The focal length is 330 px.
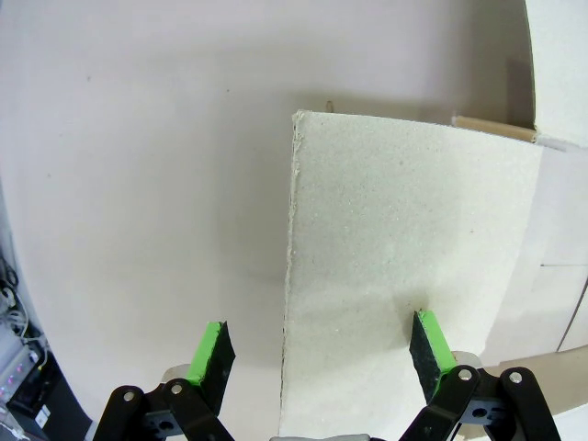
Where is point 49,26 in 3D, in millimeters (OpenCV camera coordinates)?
(-211, -172, 192)

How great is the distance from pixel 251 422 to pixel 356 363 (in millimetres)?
269

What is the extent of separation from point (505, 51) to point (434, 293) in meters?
0.206

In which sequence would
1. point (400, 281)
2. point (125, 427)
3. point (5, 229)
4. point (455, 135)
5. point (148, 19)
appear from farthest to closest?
point (5, 229), point (148, 19), point (400, 281), point (455, 135), point (125, 427)

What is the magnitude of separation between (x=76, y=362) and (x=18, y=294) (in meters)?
1.554

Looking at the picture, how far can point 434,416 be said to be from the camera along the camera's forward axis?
7.1cm

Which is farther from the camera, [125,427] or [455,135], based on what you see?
[455,135]

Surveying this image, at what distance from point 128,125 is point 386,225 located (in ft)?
0.681

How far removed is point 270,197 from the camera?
247 millimetres

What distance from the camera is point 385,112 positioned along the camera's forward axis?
0.732 ft

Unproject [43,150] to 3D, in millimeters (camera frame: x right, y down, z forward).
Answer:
(-224, -67, 233)

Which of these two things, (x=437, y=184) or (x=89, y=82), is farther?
(x=89, y=82)

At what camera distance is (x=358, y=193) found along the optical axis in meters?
0.121

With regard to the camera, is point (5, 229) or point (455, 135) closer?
point (455, 135)

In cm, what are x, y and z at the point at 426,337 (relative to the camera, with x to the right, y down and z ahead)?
(5.1, 4.3, 11.6)

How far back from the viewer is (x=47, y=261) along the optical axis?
27.4 centimetres

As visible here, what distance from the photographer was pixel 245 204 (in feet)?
0.819

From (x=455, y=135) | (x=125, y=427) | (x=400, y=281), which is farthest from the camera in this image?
(x=400, y=281)

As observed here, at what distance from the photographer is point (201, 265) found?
0.269 m

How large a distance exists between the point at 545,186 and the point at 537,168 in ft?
0.502

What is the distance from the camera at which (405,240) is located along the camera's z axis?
0.128 metres

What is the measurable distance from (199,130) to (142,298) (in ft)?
0.537

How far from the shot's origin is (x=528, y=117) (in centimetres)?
21.8
